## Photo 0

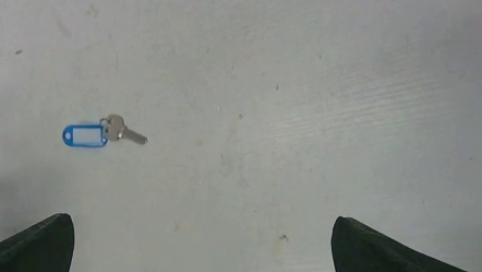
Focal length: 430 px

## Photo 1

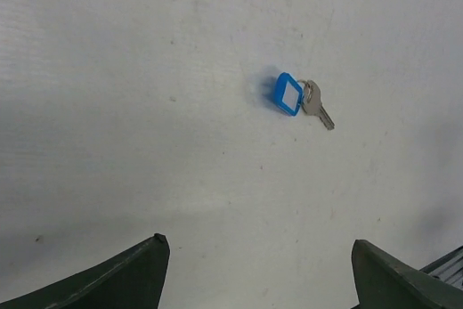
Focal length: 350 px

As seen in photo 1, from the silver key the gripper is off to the left.
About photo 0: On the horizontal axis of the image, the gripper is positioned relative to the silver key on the right.
